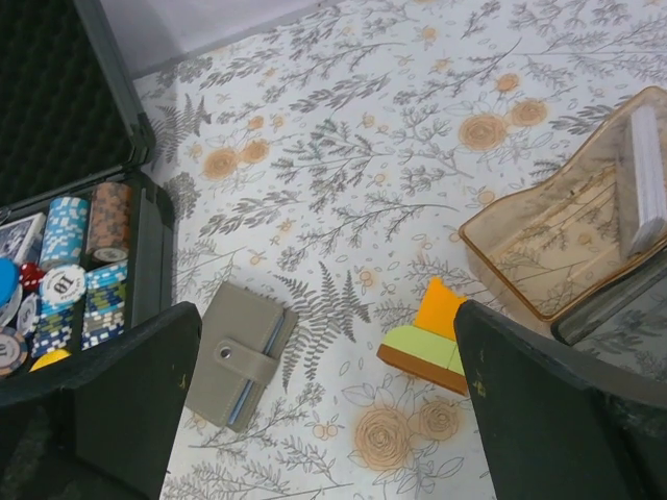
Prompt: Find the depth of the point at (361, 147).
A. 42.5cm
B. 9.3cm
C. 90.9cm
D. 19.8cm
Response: A. 42.5cm

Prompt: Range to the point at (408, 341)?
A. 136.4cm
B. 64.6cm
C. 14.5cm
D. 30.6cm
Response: D. 30.6cm

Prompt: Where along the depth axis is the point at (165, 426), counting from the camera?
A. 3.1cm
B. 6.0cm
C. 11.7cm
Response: C. 11.7cm

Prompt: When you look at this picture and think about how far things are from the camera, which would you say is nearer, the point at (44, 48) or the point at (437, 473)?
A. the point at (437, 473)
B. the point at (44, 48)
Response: A. the point at (437, 473)

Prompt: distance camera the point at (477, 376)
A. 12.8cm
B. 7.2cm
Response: A. 12.8cm

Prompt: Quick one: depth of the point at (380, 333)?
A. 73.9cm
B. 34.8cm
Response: B. 34.8cm

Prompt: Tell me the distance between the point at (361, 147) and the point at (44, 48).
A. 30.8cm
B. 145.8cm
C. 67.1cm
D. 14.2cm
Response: A. 30.8cm

